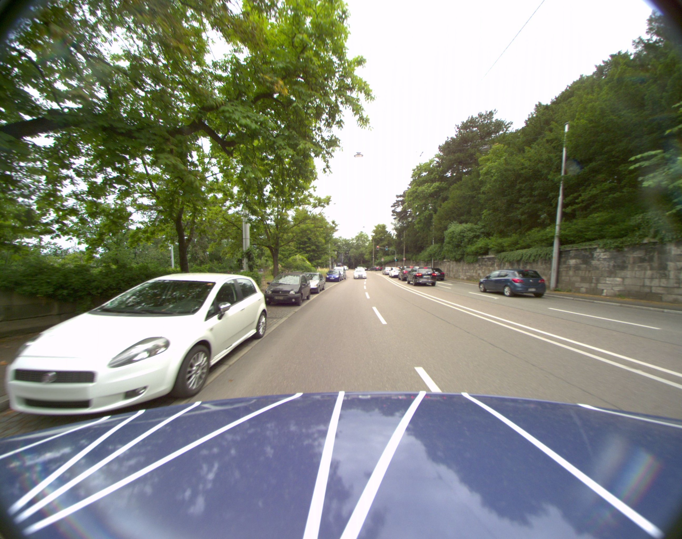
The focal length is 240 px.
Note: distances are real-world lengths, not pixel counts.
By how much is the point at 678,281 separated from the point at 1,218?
21.3 m

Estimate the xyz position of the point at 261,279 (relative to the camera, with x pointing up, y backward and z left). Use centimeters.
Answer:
(-44, -1450, 491)

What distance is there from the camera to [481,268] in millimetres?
22597

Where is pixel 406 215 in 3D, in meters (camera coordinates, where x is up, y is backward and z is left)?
(16.61, -70.50, -18.96)

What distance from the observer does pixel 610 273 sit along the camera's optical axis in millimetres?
10976

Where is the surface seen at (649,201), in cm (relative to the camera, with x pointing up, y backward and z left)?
(312, -1058, -1356)

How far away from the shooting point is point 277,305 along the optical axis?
1112 cm

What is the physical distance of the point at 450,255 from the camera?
29029 millimetres

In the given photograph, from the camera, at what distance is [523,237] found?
63.2 feet

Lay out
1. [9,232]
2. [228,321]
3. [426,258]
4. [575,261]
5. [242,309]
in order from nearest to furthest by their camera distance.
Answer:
1. [228,321]
2. [242,309]
3. [9,232]
4. [575,261]
5. [426,258]

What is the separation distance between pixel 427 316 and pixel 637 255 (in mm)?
9744

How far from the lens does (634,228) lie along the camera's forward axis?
992 cm

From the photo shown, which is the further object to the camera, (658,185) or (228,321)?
(658,185)

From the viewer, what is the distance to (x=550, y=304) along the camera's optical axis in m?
10.8

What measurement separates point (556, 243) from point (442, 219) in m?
20.7

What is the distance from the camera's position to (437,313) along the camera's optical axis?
8757mm

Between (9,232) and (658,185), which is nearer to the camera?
(9,232)

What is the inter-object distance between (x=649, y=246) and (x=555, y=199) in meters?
7.92

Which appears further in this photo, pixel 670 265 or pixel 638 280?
pixel 638 280

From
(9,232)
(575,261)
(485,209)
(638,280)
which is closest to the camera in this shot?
(9,232)

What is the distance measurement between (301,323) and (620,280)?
45.5 ft

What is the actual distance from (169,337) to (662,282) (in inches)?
611

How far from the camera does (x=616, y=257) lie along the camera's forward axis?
1069 centimetres
